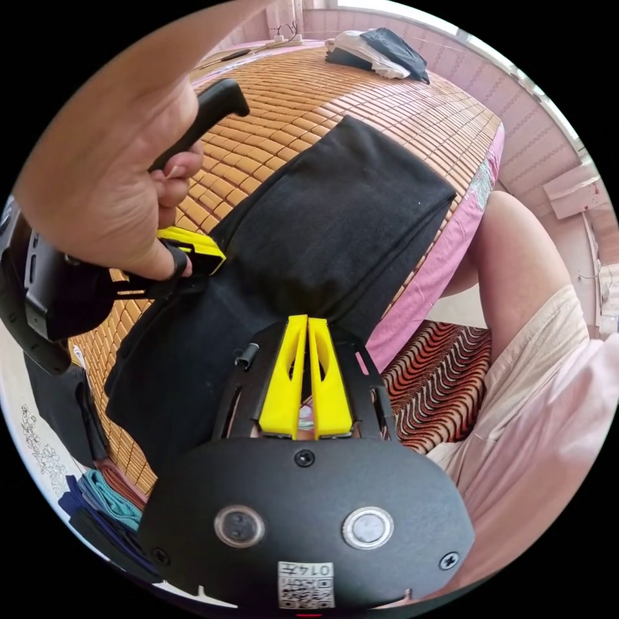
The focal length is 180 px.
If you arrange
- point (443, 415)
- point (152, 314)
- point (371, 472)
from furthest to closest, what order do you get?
point (443, 415)
point (152, 314)
point (371, 472)

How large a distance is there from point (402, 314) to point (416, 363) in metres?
0.198

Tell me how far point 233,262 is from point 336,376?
166mm

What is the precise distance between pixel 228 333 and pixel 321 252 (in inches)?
4.98

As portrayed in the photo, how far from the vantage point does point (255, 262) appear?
0.180 meters

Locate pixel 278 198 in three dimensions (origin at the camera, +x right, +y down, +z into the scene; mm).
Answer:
(-37, -134, 182)

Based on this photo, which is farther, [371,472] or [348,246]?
[348,246]

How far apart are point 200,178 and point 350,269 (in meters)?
0.282

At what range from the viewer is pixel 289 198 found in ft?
0.596

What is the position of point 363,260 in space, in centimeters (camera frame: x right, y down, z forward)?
(5.3, -5.7, 17.6)

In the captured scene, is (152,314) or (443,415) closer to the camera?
(152,314)

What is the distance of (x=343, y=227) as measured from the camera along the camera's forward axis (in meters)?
0.178

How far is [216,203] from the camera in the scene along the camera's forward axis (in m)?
0.203

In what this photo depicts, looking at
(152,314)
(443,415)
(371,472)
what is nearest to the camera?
(371,472)

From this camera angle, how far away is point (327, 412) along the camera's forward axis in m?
0.066

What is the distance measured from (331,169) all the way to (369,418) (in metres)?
0.252

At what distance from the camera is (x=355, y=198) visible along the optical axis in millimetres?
177

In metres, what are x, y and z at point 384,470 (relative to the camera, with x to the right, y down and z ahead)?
(0.022, 0.047, 0.041)

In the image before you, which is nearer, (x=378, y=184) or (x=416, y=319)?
(x=378, y=184)

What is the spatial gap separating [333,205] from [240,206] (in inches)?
4.43

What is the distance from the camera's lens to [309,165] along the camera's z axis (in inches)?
7.20

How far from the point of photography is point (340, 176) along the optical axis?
181mm

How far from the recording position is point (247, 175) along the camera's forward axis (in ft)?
0.670
